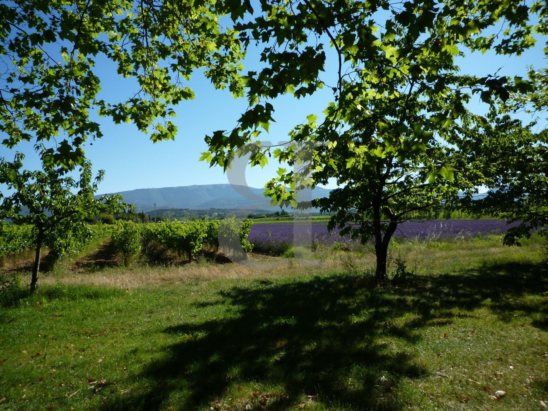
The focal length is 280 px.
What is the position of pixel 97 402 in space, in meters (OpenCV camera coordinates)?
(-2.12, 2.37, 3.42)

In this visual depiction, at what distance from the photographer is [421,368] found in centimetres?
400

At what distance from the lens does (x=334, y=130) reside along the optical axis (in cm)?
403

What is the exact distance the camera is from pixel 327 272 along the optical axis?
12047 millimetres

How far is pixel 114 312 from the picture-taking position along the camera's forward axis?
7340 mm

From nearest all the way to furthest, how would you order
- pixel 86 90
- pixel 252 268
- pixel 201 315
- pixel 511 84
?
pixel 511 84 → pixel 86 90 → pixel 201 315 → pixel 252 268

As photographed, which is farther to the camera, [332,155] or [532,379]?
[332,155]

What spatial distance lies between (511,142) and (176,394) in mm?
12189

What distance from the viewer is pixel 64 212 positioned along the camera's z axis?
862cm

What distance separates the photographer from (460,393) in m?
3.41

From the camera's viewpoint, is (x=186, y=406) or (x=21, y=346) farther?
(x=21, y=346)

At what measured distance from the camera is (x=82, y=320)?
666cm

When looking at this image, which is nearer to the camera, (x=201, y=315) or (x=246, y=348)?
(x=246, y=348)

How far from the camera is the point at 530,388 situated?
347cm

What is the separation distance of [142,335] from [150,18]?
7.02m

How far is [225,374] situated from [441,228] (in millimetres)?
25564

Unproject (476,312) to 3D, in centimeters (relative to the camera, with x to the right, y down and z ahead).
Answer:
(471, 249, 661)

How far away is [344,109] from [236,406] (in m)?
3.88

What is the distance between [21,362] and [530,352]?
804 centimetres

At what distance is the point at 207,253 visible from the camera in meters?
18.9

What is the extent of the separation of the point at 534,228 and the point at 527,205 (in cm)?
1553

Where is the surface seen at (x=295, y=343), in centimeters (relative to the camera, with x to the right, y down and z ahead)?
(38, 245, 502)

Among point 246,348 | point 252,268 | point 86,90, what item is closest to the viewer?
point 246,348
